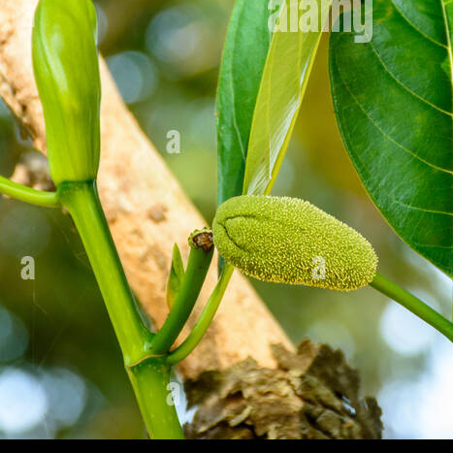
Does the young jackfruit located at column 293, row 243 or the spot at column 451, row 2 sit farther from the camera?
The spot at column 451, row 2 is more distant.
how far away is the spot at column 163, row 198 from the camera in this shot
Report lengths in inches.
I'd estimate 20.3 inches.
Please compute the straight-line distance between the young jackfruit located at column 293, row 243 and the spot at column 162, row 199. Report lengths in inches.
That's roughly 7.9 inches.
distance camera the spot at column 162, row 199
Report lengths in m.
Somewhere near 0.516 meters.
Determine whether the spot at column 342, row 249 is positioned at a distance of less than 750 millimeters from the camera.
Yes.
